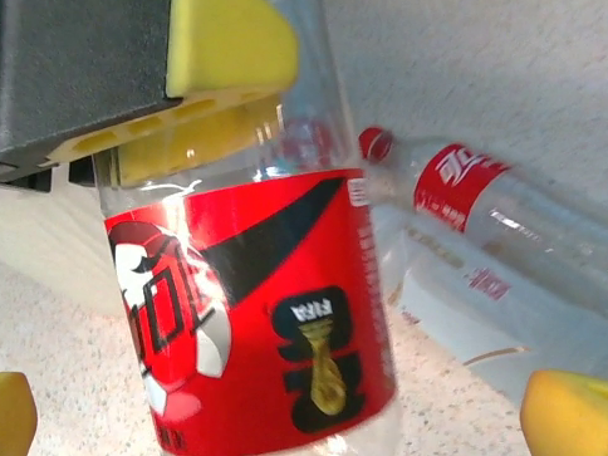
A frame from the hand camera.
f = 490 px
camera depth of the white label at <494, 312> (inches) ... 11
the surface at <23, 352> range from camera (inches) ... 18
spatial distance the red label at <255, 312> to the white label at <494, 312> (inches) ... 8
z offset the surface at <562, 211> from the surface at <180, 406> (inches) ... 8
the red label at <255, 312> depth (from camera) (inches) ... 5
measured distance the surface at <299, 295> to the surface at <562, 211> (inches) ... 10
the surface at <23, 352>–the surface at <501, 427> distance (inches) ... 17
